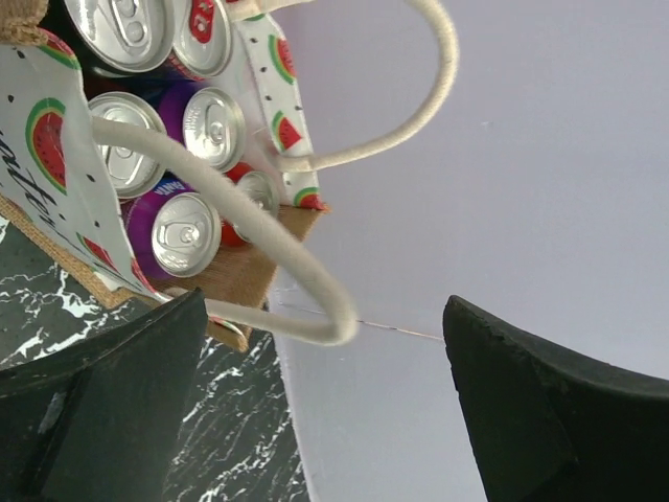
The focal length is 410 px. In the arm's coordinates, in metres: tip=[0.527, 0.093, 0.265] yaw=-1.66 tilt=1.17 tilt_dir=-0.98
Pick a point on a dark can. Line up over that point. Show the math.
Dark can: at (117, 37)
Going straight down, the gripper lands at: (131, 265)
Offset right in the image ≈ -0.002 m
Offset up in the image ≈ 0.100 m
Image right, in the arm's axes = (cos(yaw), sin(yaw)) = (cos(-1.66), sin(-1.66)) = (-0.089, -0.996)
Image up, in the arm's axes = (-sin(yaw), cos(yaw)) = (0.996, -0.089)
Move = offset right * image right + offset up * image up = -0.002 * (-0.089, -0.996) + 0.100 * (0.996, -0.089) = (0.100, -0.007) m
Goal = tip + move = (0.527, 0.093) + (0.100, -0.007) = (0.627, 0.086) m
Distance to move = sqrt(0.100^2 + (-0.007)^2) = 0.100 m
Lined up before moving (within 0.02 m)? 0.100 >= 0.02, so no
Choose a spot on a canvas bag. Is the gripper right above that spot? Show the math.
Canvas bag: at (79, 230)
Going straight down, the gripper lands at: (131, 265)
Offset right in the image ≈ -0.007 m
Offset up in the image ≈ 0.015 m
Image right, in the arm's axes = (cos(yaw), sin(yaw)) = (cos(-1.66), sin(-1.66)) = (-0.089, -0.996)
Image up, in the arm's axes = (-sin(yaw), cos(yaw)) = (0.996, -0.089)
Move = offset right * image right + offset up * image up = -0.007 * (-0.089, -0.996) + 0.015 * (0.996, -0.089) = (0.016, 0.006) m
Goal = tip + move = (0.527, 0.093) + (0.016, 0.006) = (0.543, 0.099) m
Distance to move = sqrt(0.016^2 + 0.006^2) = 0.017 m
Lined up (within 0.02 m)? 0.017 < 0.02, so yes
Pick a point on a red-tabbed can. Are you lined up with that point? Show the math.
Red-tabbed can: at (256, 183)
Going straight down, the gripper lands at: (131, 265)
Offset right in the image ≈ 0.124 m
Offset up in the image ≈ 0.029 m
Image right, in the arm's axes = (cos(yaw), sin(yaw)) = (cos(-1.66), sin(-1.66)) = (-0.089, -0.996)
Image up, in the arm's axes = (-sin(yaw), cos(yaw)) = (0.996, -0.089)
Move = offset right * image right + offset up * image up = 0.124 * (-0.089, -0.996) + 0.029 * (0.996, -0.089) = (0.018, -0.126) m
Goal = tip + move = (0.527, 0.093) + (0.018, -0.126) = (0.545, -0.033) m
Distance to move = sqrt(0.018^2 + (-0.126)^2) = 0.127 m
Lined up (within 0.02 m)? 0.127 >= 0.02, so no
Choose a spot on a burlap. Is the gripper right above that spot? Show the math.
Burlap: at (19, 30)
Going straight down, the gripper lands at: (131, 265)
Offset right in the image ≈ -0.041 m
Offset up in the image ≈ 0.093 m
Image right, in the arm's axes = (cos(yaw), sin(yaw)) = (cos(-1.66), sin(-1.66)) = (-0.089, -0.996)
Image up, in the arm's axes = (-sin(yaw), cos(yaw)) = (0.996, -0.089)
Move = offset right * image right + offset up * image up = -0.041 * (-0.089, -0.996) + 0.093 * (0.996, -0.089) = (0.096, 0.033) m
Goal = tip + move = (0.527, 0.093) + (0.096, 0.033) = (0.623, 0.126) m
Distance to move = sqrt(0.096^2 + 0.033^2) = 0.102 m
Lined up (within 0.02 m)? 0.102 >= 0.02, so no
